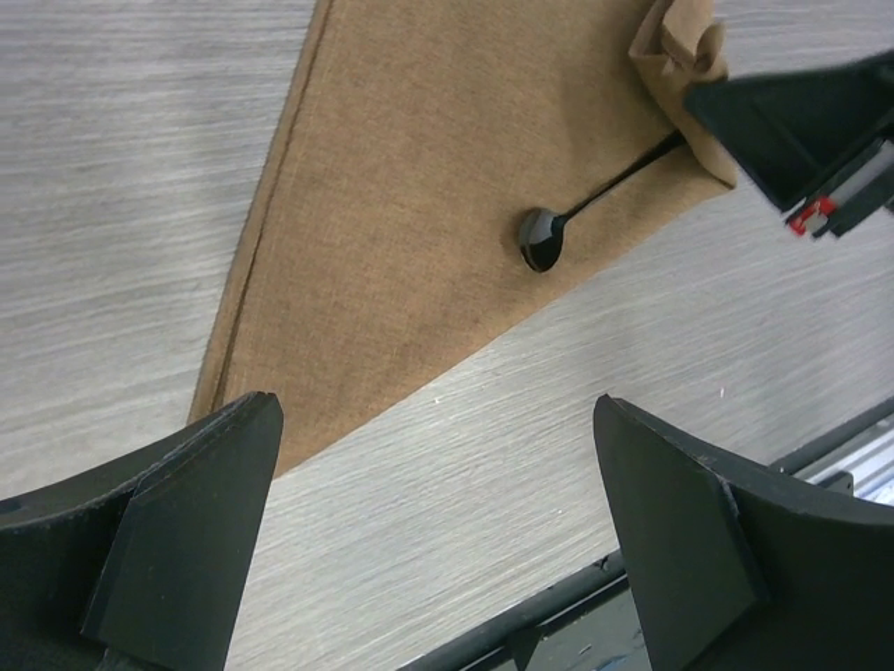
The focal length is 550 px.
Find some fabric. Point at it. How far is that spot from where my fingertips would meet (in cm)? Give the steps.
Where the fingertips would meet: at (436, 405), depth: about 14.9 cm
Fabric: at (442, 118), depth: about 32.5 cm
Ahead = object depth - fingertip depth = 32.5 - 14.9 = 17.6 cm
Right of the fingertips: about 0.0 cm
Down from the fingertips: about -14.9 cm
Straight-line distance = sqrt(ahead^2 + right^2 + down^2) = sqrt(17.6^2 + 0.0^2 + (-14.9)^2) = 23.1 cm
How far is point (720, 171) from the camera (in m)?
0.405
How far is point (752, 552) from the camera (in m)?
0.075
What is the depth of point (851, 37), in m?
0.505
